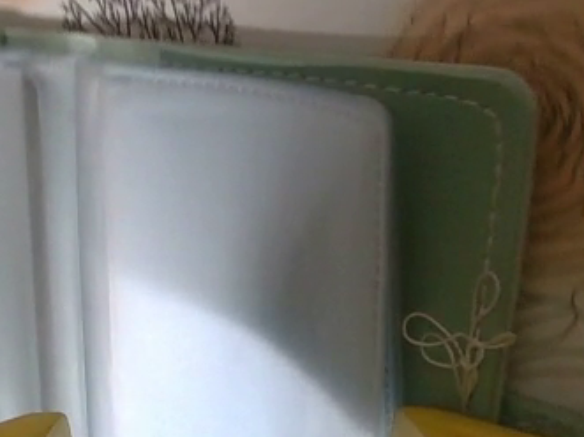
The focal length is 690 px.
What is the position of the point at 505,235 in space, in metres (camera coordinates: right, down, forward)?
(0.026, 0.002, 0.087)

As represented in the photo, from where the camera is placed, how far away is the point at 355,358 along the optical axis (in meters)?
0.100

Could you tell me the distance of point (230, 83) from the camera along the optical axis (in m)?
0.101

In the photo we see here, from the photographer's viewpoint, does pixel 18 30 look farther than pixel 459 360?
Yes

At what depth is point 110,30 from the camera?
0.391 feet

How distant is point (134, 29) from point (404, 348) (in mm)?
69

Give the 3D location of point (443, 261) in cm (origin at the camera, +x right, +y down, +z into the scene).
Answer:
(1.9, 0.5, 9.1)

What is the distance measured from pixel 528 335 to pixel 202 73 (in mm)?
59

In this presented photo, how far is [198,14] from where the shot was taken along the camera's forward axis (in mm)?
108

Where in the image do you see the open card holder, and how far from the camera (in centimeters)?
(202, 286), 11.2 centimeters

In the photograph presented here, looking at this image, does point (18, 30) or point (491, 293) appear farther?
point (18, 30)

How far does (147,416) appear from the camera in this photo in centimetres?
12.7

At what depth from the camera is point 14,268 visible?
0.462 feet

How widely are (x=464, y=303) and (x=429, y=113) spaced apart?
0.025m

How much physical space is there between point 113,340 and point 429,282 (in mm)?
63

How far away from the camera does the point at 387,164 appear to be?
3.56 inches

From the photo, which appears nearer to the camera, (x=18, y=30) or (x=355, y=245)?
(x=355, y=245)

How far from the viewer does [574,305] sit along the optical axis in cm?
8.7
